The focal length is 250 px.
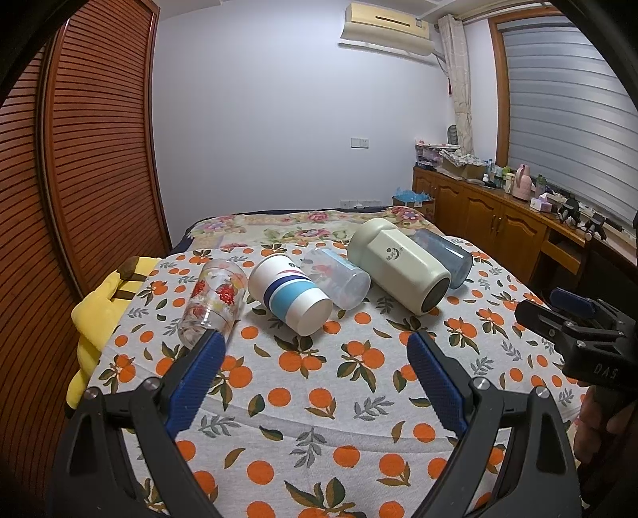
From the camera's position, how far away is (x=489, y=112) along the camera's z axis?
1407 mm

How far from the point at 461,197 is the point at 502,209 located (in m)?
0.413

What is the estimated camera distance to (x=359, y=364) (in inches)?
9.15

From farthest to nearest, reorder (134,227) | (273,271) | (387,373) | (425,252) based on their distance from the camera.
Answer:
(134,227), (425,252), (273,271), (387,373)

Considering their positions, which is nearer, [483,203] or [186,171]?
[483,203]

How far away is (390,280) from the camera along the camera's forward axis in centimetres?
29.6

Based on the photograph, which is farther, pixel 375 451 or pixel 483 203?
pixel 483 203

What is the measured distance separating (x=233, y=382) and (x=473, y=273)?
0.418 meters

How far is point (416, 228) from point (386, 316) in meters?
1.103

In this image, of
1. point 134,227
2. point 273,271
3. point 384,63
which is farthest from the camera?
point 384,63

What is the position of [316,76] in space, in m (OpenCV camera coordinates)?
(-0.006, -1.616, 1.640)

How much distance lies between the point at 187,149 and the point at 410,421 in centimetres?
228.6

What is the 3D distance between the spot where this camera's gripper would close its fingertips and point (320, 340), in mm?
141

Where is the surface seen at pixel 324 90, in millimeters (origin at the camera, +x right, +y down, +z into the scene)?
(62, -1505, 1718)

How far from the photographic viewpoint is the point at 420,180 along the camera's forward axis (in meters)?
2.137

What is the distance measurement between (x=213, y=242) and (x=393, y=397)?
104.7 centimetres

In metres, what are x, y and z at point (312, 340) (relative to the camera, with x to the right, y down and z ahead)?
(-0.005, 0.083, 0.262)

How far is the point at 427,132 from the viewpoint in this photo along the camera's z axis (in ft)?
6.651

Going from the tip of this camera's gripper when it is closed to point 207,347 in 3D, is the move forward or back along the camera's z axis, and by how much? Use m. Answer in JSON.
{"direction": "back", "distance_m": 0.039}

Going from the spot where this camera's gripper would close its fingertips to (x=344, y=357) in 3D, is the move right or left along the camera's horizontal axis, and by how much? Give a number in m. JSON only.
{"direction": "right", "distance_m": 0.028}

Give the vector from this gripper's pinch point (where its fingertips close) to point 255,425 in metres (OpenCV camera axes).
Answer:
(-0.052, 0.100, 0.039)

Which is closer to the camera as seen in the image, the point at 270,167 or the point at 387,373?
the point at 387,373

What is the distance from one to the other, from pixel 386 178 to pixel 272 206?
1.132m

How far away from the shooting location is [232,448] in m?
0.147

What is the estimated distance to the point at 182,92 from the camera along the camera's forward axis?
4.811 feet

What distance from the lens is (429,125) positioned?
1.992 m

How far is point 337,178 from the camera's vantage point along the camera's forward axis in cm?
214.6
